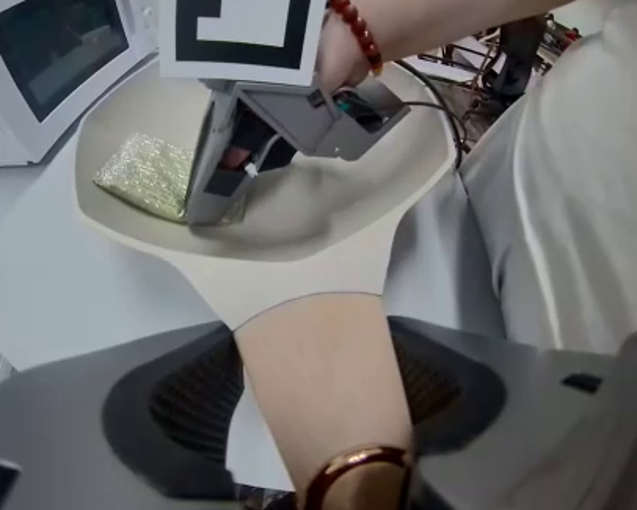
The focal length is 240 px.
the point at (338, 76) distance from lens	4.2 inches
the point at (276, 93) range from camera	3.5 inches
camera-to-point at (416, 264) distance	7.7 inches
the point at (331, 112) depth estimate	4.3 inches
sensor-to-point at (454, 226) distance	8.5 inches
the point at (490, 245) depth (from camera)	8.1 inches
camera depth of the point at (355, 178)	8.7 inches
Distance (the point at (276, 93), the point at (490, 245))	9.1 inches
